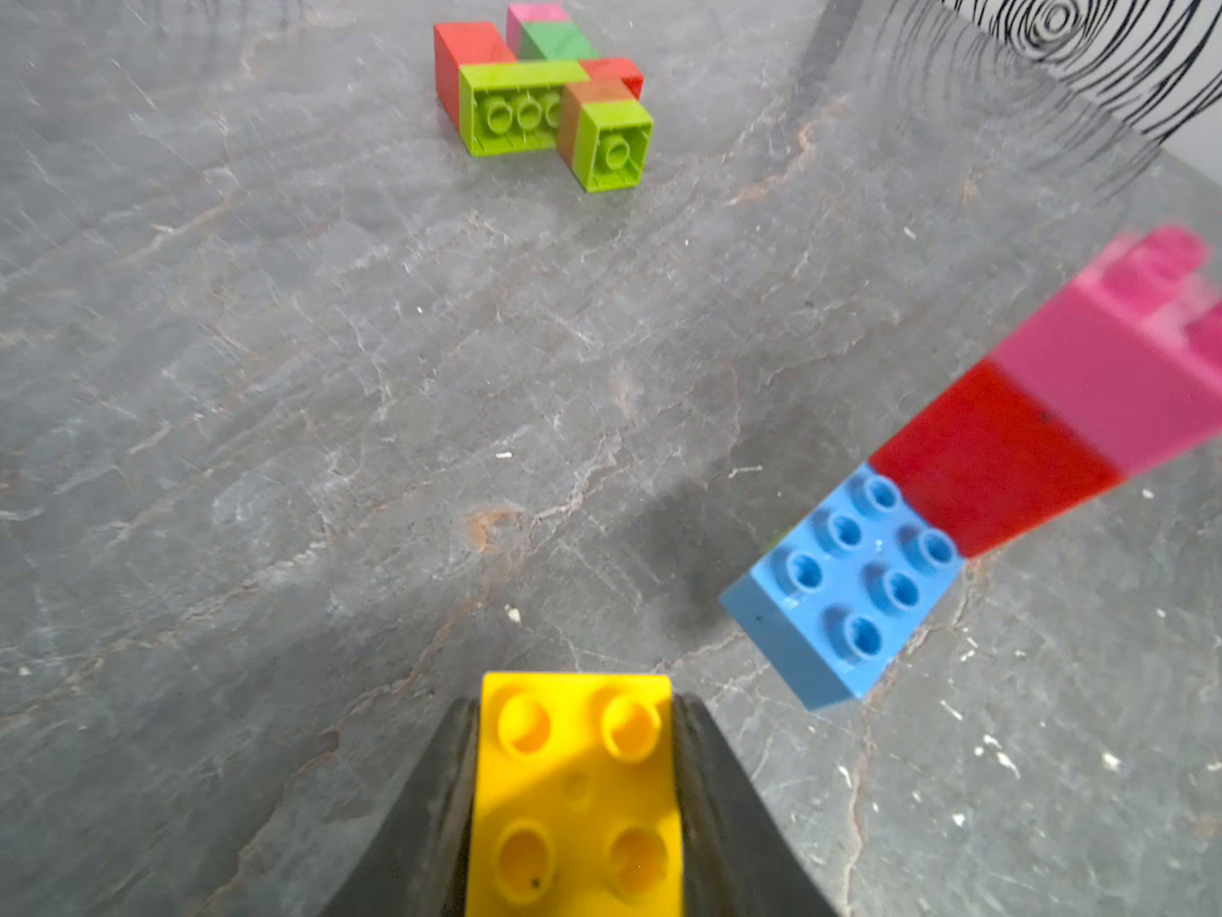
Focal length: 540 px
Query: If the small yellow square plastic brick @ (609, 805) tows the red plastic brick @ (987, 462) behind it, which way is the pair heading in the image, right or left?
Options: right | left
Result: left
Query: If this photo were printed on thin paper and held up to a light, would the small yellow square plastic brick @ (609, 805) look to the left or right of the blue brick @ (838, 595) when seen from the front?
Options: right | left
Result: left
Query: When a scanner sweeps this picture from top to bottom, does it reach the red plastic brick @ (987, 462) later than the small yellow square plastic brick @ (609, 805)?
Options: no | yes
Result: no
